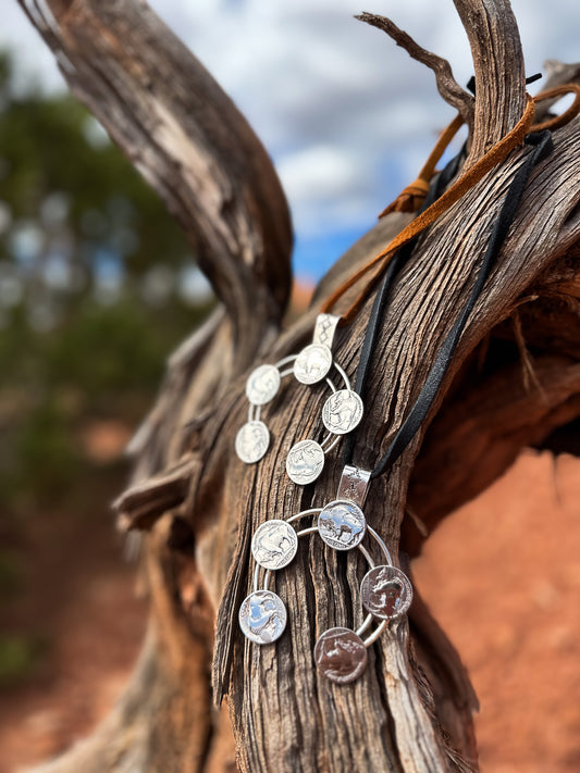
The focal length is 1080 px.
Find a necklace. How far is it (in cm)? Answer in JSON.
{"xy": [356, 483], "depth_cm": 44.6}
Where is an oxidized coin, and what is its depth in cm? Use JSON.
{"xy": [386, 593], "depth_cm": 42.4}
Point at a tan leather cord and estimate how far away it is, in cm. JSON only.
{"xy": [424, 174], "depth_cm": 52.5}
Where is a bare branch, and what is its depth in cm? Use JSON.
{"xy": [431, 63], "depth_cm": 46.9}
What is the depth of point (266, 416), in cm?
50.5
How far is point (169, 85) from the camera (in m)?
0.618
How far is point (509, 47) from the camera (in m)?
0.460
